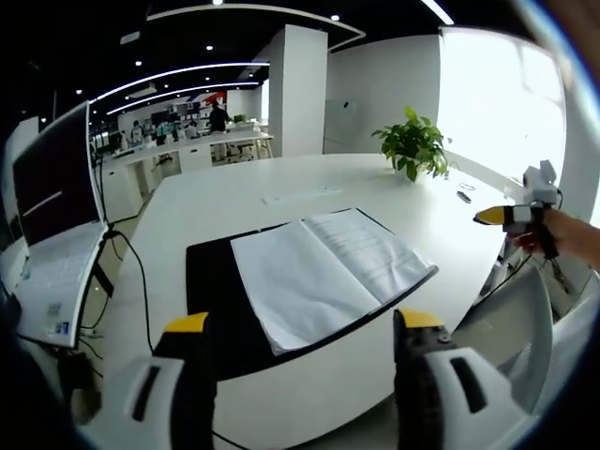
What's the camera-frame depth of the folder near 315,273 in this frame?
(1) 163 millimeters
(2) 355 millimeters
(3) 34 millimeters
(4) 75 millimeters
(2)
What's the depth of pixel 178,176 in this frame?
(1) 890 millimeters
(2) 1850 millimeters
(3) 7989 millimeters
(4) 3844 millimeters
(1)
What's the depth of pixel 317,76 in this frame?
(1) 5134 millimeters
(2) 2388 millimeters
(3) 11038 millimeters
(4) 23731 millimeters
(2)
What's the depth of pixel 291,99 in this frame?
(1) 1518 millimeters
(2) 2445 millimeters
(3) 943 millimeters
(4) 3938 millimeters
(2)
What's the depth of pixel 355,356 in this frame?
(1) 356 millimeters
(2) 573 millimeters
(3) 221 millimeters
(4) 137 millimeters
(3)
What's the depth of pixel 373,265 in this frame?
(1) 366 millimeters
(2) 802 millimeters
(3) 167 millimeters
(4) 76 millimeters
(1)
